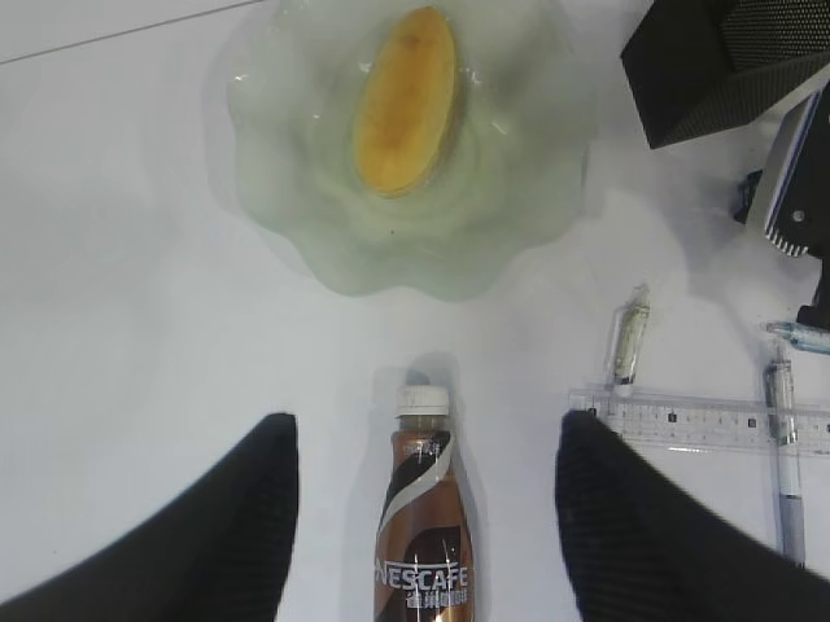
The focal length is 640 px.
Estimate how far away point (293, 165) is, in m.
0.410
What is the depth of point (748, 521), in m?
0.403
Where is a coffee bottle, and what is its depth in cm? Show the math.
Location: (424, 577)
Edges: (384, 504), (462, 504)
Apparent size = 462 - 384 = 78 px
True size ≈ 4.4 cm
Distance from the camera = focal length * true size / apparent size = 640 * 4.4 / 78 = 36.1 cm
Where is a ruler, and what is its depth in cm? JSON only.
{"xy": [690, 424], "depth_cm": 40.8}
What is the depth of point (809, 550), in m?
0.400
